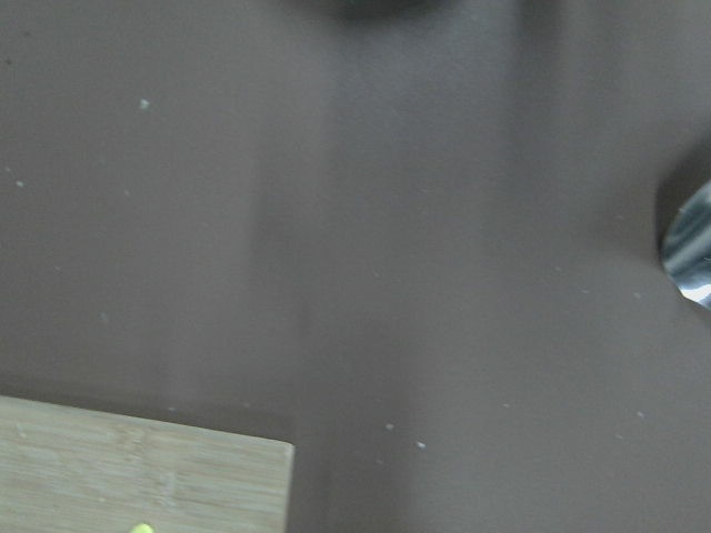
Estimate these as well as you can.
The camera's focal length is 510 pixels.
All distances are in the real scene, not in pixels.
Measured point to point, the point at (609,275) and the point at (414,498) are 16.4 cm apart.
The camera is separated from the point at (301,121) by 29.8 cm.
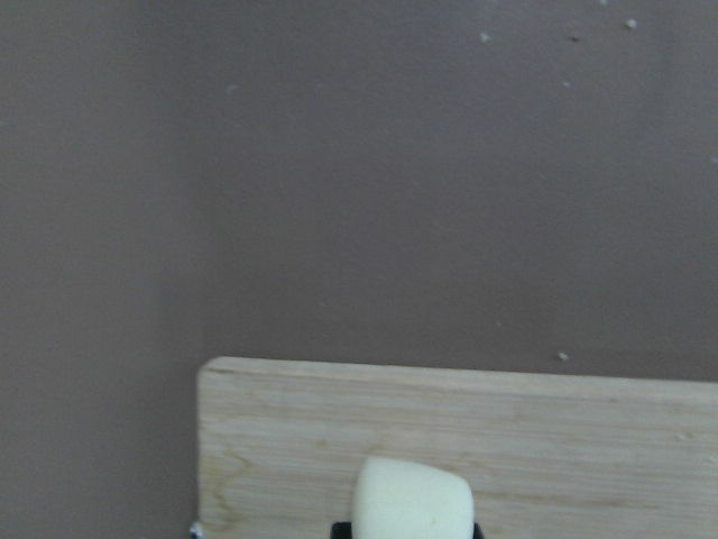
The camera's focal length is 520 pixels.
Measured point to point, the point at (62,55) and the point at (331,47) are 10.8 cm apart.
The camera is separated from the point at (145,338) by 20.8 cm.
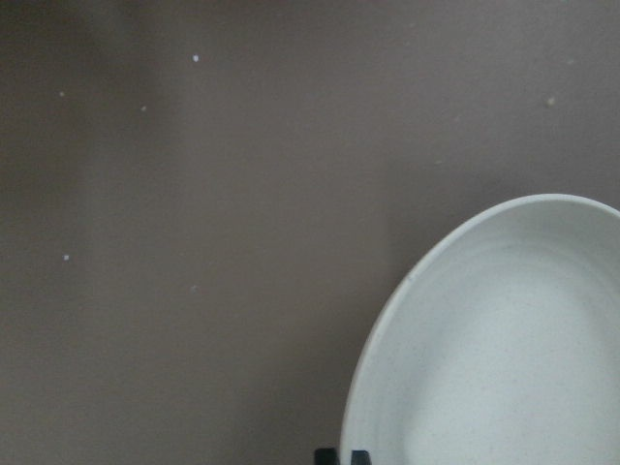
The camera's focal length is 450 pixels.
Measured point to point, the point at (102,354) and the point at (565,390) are 22.6 cm apart.
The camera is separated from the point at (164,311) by 22.5 cm.
